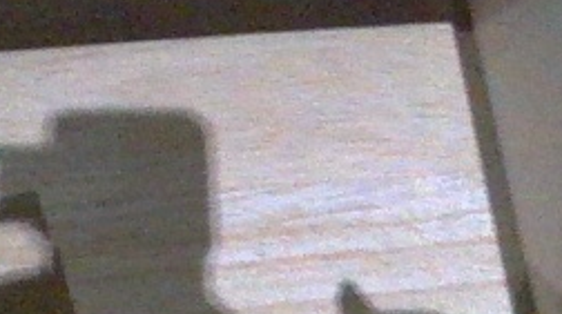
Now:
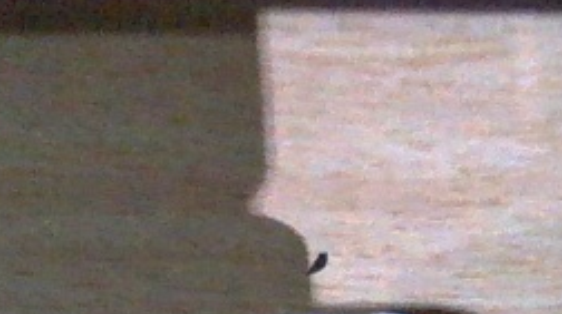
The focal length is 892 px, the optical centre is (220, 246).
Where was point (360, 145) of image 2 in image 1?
[16, 106]
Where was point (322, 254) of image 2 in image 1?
out of view
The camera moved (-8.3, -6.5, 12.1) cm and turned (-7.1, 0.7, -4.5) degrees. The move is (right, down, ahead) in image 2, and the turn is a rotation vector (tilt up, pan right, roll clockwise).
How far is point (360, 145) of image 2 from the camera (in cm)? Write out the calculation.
Match in image 1: (16, 106)
Lens distortion: small
With the camera's turn undone = (16, 106) rotated by (7.1, -0.7, 4.5) degrees = (15, -27)
Disparity in x = 15 − 360 = -345 px
Pixels from centre = 15 − 220 = -205 px
Depth = (focal length × move right − pixels from centre × move ahead) ÷ disparity = (892 × (-8.3) − (-205) × 12.1) ÷ (-345) = (-7403.6 − (-2480.5)) ÷ (-345) = -4923.1 ÷ (-345) = 14.3 cm
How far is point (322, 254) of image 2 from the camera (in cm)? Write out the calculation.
Match in image 1: out of view, so can't triangulate
Depth by eye ≈ 13.7 cm
